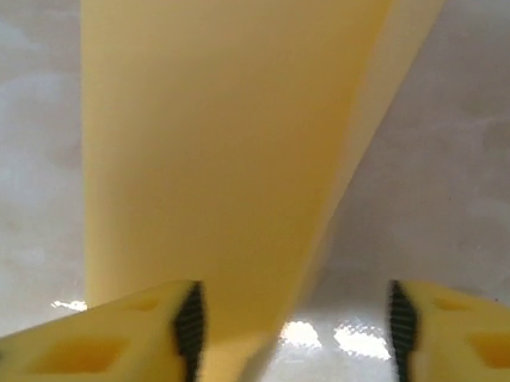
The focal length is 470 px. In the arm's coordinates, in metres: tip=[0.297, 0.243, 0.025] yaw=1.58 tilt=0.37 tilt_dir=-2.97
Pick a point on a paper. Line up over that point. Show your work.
Paper: pixel (256, 25)
Spot straight below the gripper: (302, 268)
Gap right in the image ≈ -0.010 m
Gap up in the image ≈ 0.056 m
Image right, in the arm's axes = (cos(yaw), sin(yaw)) = (cos(1.58), sin(1.58)) = (-0.009, 1.000)
Image up, in the arm's axes = (-sin(yaw), cos(yaw)) = (-1.000, -0.009)
Move = gap right × image right + gap up × image up = -0.010 × (-0.009, 1.000) + 0.056 × (-1.000, -0.009) = (-0.056, -0.011) m
Goal = tip + move = (0.297, 0.243) + (-0.056, -0.011) = (0.241, 0.232) m
Length of the move = √((-0.056)² + (-0.011)²) = 0.057 m
Lined up before the move (within 0.02 m)? 0.057 ≥ 0.02, so no
